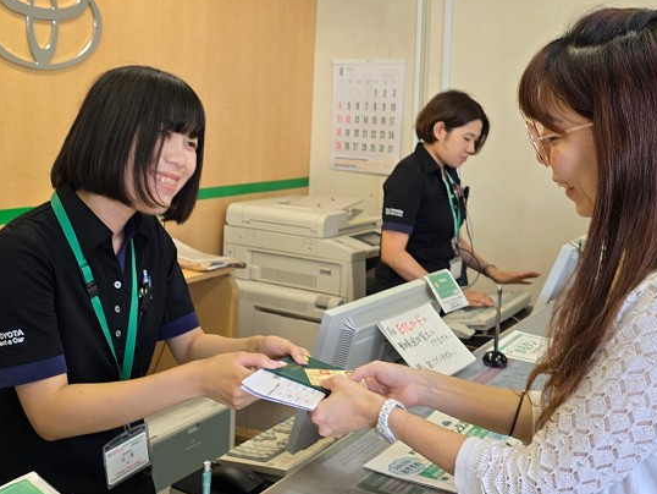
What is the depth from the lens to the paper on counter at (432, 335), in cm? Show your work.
Edge pixels: (402, 313), (452, 375)
Physical span across the view ≈ 19.8 cm
Span in pixels = √((452 - 402)² + (375 - 313)²) = 80 px
Focal length ≈ 770 px
Depth = focal length × physical span / span in pixels = 770 × 19.8 / 80 = 190.6 cm
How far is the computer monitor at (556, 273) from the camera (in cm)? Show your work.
Edge pixels: (578, 237), (544, 306)
Physical span across the view ≈ 29.3 cm
Span in pixels = √((578 - 544)² + (306 - 237)²) = 77 px
Depth = focal length × physical span / span in pixels = 770 × 29.3 / 77 = 293.0 cm
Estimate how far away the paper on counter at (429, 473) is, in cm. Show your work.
Edge pixels: (364, 467), (517, 442)
Physical span across the view ≈ 29.1 cm
Span in pixels = √((517 - 364)² + (467 - 442)²) = 155 px
Depth = focal length × physical span / span in pixels = 770 × 29.1 / 155 = 144.6 cm
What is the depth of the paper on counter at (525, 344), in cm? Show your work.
Edge pixels: (499, 346), (546, 346)
Physical span across the view ≈ 13.7 cm
Span in pixels = 546 - 499 = 47 px
Depth = focal length × physical span / span in pixels = 770 × 13.7 / 47 = 224.4 cm
